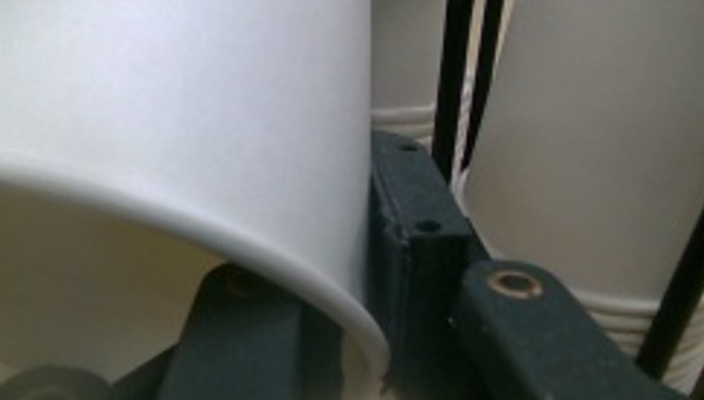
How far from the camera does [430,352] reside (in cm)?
7.7

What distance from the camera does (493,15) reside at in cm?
23.0

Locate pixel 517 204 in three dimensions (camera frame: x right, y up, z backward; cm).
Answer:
(4.1, -0.1, -16.5)

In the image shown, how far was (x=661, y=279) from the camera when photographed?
0.156 metres

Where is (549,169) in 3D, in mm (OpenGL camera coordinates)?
(46, 8, -155)

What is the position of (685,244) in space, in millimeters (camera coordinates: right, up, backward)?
(70, -9, -142)

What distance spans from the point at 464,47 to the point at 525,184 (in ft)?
0.123

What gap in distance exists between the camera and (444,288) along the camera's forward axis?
7.5cm

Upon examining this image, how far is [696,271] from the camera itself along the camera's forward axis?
0.460 feet

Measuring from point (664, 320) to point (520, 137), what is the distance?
51 mm

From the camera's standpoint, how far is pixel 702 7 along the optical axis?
0.126m

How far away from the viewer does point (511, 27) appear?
15.8 centimetres

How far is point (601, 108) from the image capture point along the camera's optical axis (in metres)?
0.141

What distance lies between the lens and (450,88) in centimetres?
16.8
